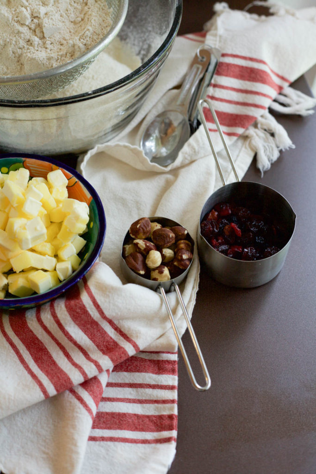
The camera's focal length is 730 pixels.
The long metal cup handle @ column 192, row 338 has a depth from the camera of twenty-one inches.
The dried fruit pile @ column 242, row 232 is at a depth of twenty-four inches.
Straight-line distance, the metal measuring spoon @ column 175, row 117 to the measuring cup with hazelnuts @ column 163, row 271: seven inches.
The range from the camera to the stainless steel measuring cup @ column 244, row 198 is twenty-four inches.
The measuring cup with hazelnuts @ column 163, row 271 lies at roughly twenty-three inches from the camera.
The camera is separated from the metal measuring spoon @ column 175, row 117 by twenty-seven inches.
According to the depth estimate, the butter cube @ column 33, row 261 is twenty-two inches from the camera.
